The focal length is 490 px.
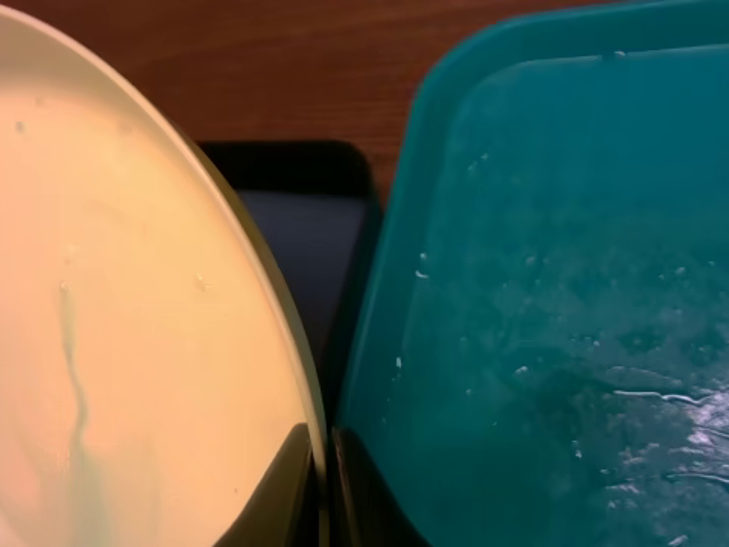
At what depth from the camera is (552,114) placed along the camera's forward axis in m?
0.23

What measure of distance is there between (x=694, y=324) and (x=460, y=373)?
0.266ft

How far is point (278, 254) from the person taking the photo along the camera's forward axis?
9.60 inches

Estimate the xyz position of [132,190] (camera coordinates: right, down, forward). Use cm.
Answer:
(-5.2, -1.9, 10.6)

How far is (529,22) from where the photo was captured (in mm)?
230

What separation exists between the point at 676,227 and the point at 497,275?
0.216ft

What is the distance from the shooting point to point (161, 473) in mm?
119

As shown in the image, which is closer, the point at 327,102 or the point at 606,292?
the point at 606,292

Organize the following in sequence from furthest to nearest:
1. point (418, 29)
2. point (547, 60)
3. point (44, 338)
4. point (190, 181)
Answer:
point (418, 29), point (547, 60), point (44, 338), point (190, 181)

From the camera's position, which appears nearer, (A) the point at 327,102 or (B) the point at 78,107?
(B) the point at 78,107

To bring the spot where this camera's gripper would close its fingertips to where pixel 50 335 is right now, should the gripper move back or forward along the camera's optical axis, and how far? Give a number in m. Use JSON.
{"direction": "forward", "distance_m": 0.028}

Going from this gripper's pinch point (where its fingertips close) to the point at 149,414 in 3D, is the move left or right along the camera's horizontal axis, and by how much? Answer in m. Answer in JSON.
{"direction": "left", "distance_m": 0.044}

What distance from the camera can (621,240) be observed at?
7.72 inches

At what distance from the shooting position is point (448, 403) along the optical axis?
19.6 centimetres

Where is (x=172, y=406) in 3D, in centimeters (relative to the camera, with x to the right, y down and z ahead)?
(-4.6, 3.2, 11.4)

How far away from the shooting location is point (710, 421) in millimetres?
167

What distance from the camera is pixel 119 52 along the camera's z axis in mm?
381

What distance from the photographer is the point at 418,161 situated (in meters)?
0.23

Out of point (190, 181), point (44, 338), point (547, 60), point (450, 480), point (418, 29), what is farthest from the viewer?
point (418, 29)

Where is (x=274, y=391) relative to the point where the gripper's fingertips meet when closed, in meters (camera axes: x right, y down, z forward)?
(-0.011, -0.009, 0.010)

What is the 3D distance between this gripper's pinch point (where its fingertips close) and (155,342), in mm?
48

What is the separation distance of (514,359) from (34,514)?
0.17 meters

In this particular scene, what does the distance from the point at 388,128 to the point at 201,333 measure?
18.2 cm

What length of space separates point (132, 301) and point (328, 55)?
0.23 meters

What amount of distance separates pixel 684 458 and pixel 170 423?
0.16 m

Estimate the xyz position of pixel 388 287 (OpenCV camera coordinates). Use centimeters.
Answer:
(0.9, 0.6, 21.1)

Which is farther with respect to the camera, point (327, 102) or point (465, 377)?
point (327, 102)
